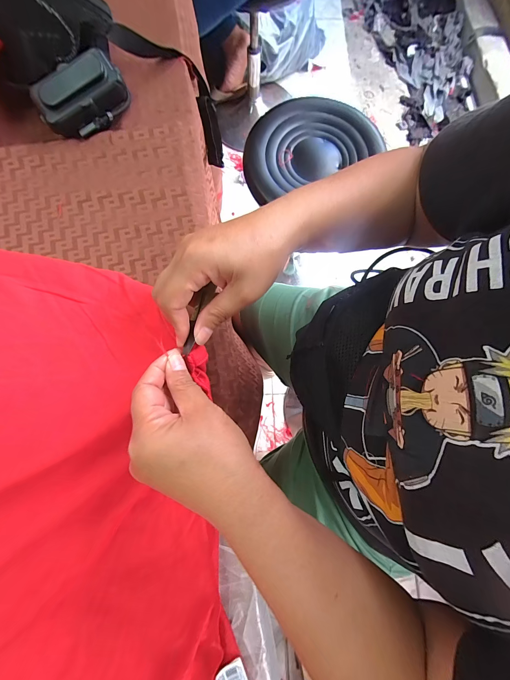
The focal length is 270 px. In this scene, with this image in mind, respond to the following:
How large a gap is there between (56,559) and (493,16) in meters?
2.172

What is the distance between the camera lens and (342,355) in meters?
0.287

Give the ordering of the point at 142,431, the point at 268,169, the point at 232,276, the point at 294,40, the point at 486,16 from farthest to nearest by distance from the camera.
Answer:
the point at 486,16 → the point at 294,40 → the point at 268,169 → the point at 232,276 → the point at 142,431

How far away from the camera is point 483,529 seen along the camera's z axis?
0.136 meters

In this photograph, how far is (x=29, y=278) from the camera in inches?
10.73

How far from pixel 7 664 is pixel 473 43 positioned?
2181 mm

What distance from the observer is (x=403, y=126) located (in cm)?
118.9

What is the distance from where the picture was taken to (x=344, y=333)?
294 millimetres

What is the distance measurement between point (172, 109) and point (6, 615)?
579 millimetres

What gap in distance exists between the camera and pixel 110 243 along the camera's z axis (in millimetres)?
334

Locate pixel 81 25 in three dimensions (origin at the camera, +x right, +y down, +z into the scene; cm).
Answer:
(-20.6, -37.2, 32.0)

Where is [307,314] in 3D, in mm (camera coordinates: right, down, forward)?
(87, -43, 447)

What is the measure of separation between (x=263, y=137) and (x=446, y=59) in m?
1.320

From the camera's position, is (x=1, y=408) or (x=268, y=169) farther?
(x=268, y=169)

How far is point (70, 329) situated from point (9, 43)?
37.7 cm

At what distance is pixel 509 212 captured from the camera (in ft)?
0.575

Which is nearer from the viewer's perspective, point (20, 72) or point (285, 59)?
point (20, 72)

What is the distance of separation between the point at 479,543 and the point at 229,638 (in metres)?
0.264

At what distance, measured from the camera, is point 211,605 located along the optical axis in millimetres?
258

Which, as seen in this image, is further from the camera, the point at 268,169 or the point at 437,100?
the point at 437,100

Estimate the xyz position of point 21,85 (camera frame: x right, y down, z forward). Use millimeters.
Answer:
(-308, -335, 357)

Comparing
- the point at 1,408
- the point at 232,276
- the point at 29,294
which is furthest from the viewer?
the point at 29,294

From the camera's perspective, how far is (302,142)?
608 millimetres
